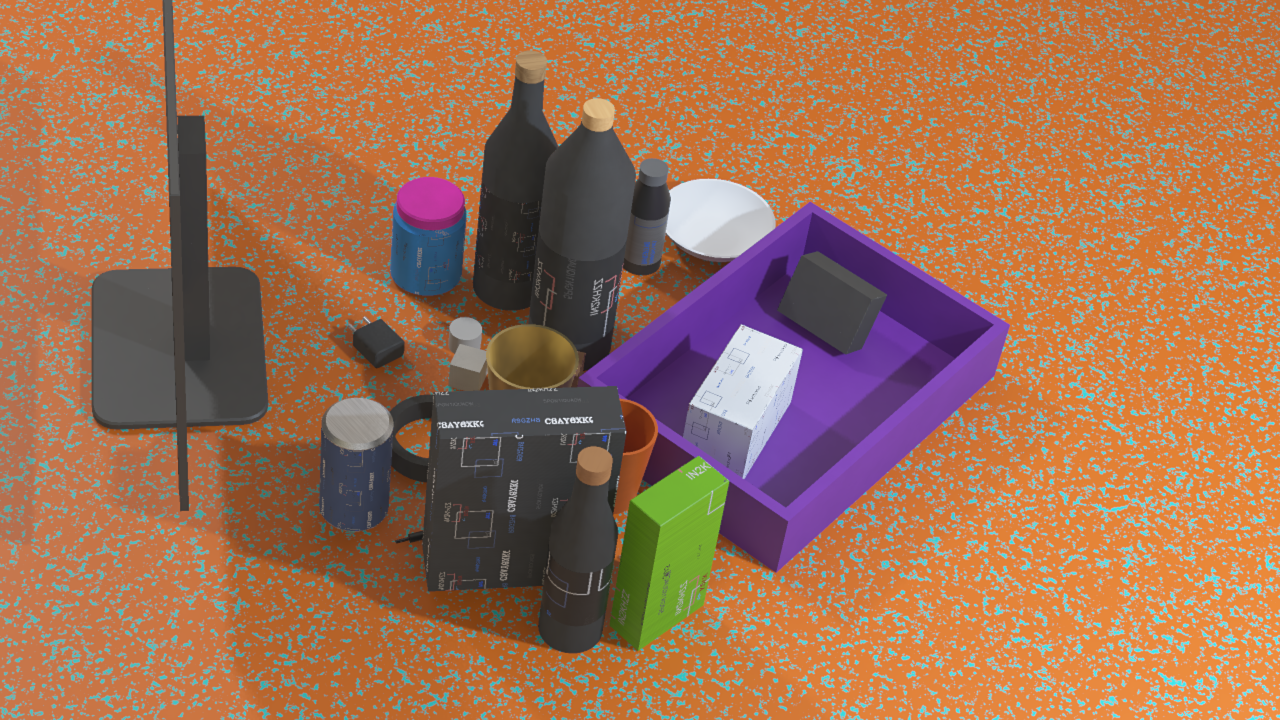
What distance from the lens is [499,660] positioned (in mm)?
2191

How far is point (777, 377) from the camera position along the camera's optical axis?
2.37 meters

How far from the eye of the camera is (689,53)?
2.86 metres

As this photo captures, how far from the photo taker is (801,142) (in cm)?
276.5

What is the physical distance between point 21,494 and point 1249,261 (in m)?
1.36

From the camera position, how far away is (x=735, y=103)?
9.193ft

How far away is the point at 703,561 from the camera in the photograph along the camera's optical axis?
7.229 feet

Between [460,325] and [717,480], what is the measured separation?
43.1 centimetres

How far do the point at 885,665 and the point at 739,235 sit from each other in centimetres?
58.9

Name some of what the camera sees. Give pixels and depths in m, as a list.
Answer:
- bottle (513,192): 2.401 m
- box (743,399): 2.347 m

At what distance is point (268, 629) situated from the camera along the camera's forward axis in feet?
7.17

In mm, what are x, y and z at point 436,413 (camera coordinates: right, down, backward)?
(-178, 47, -2112)

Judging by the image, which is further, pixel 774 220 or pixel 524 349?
pixel 774 220

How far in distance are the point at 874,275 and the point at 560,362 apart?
385mm

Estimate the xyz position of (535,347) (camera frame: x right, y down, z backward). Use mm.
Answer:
(-103, -12, -2375)

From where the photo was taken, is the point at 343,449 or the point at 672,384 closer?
the point at 343,449

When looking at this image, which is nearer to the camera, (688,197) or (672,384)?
(672,384)

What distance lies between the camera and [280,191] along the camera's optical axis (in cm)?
260.6
